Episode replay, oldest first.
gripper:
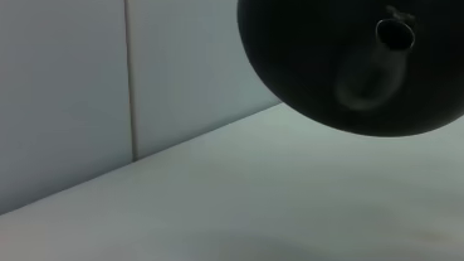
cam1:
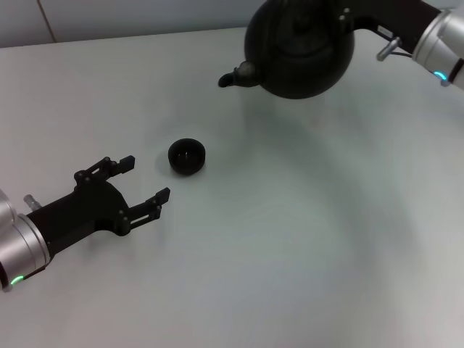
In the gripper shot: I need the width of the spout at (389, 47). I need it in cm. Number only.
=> 2.3
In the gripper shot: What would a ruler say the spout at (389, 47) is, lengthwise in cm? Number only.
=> 4.0
